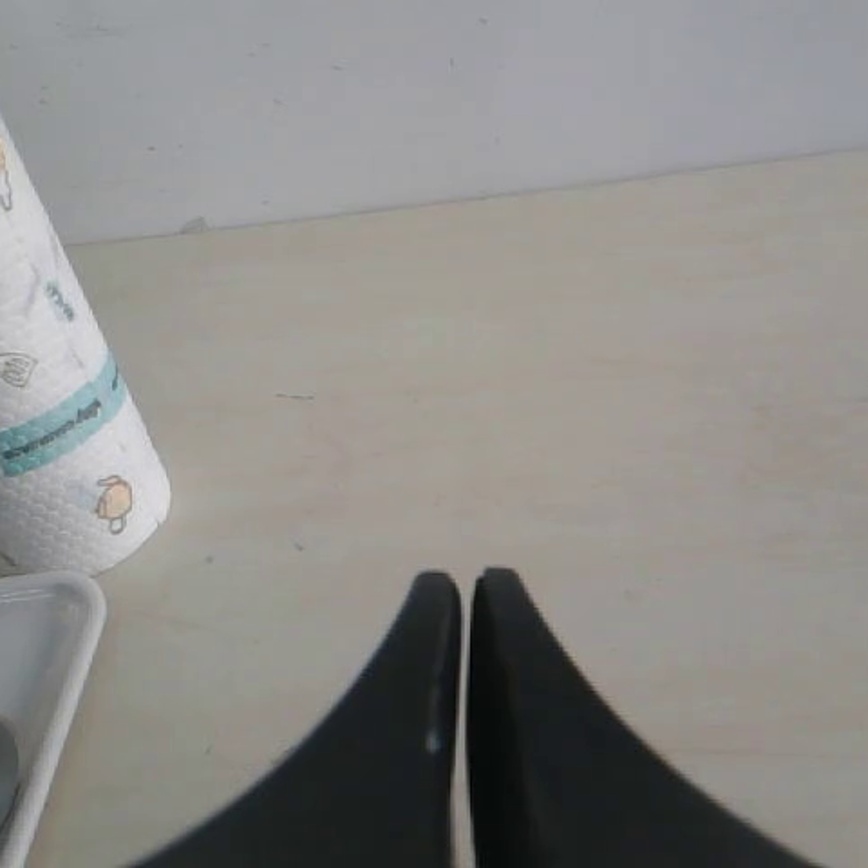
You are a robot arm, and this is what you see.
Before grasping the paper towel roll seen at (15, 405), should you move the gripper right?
No

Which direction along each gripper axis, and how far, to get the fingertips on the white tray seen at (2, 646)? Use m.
Left by 0.190 m, down by 0.153 m and forward by 0.211 m

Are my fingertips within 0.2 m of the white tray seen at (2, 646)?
No

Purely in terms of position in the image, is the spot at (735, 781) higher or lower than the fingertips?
Lower

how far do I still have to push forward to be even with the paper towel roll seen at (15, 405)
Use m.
0.220 m

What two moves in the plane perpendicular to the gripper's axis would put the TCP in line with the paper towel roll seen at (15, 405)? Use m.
Left by 0.171 m and down by 0.051 m

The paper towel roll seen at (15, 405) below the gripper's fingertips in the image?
No

